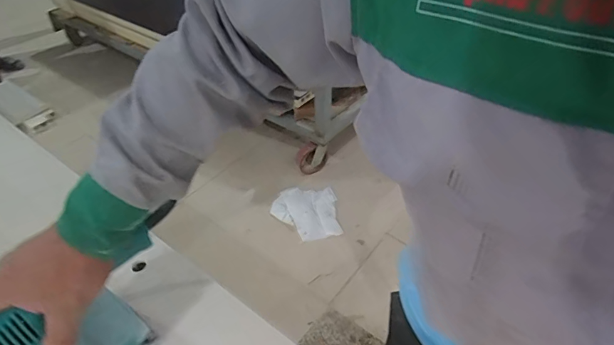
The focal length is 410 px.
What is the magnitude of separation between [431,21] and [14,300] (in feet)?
1.251

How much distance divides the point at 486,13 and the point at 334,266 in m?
1.390

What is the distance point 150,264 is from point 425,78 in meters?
0.473

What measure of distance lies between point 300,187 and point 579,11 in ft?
5.419

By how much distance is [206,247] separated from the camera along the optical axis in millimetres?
1538

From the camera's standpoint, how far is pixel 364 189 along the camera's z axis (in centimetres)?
177.7

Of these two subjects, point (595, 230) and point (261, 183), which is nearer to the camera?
point (595, 230)

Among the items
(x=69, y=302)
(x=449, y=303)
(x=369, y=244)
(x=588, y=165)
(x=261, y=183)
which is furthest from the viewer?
(x=261, y=183)

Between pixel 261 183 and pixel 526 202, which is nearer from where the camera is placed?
pixel 526 202

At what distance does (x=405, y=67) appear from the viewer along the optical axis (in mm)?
214

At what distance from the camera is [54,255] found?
357 millimetres

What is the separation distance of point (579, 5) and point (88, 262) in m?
0.389

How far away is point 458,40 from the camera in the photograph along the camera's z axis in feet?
0.625

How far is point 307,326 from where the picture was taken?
4.366 feet

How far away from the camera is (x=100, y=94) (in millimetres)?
2418

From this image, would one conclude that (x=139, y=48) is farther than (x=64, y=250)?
Yes

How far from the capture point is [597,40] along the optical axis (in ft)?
0.527

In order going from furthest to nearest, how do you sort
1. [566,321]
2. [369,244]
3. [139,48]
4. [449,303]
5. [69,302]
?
[139,48] > [369,244] > [69,302] > [449,303] > [566,321]

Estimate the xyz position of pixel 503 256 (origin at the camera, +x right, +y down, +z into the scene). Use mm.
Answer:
(107, 45, 223)

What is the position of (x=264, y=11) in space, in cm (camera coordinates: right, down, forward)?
(-2.9, -11.2, 28.5)

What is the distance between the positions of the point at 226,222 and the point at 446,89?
4.926ft

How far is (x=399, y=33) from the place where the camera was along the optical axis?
209 mm

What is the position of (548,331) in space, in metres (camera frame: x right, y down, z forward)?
(0.141, 0.093, 0.240)
